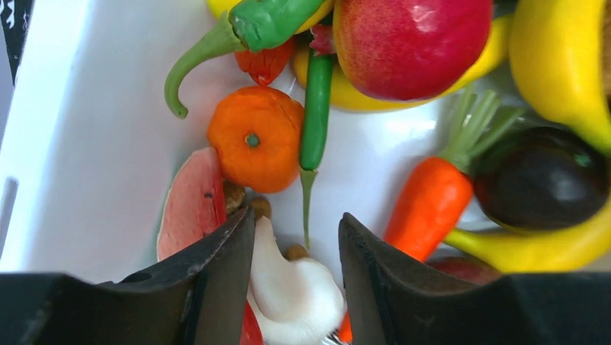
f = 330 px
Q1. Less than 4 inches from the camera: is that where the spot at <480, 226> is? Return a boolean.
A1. False

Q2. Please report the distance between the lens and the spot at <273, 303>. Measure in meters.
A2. 0.205 meters.

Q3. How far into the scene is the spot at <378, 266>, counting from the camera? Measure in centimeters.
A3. Looks like 8.5 centimeters.

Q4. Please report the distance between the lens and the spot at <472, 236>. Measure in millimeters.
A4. Close to 220 millimeters.

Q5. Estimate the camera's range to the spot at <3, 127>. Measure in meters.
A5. It's 0.307 meters away.

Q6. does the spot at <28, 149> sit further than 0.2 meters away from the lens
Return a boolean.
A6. False

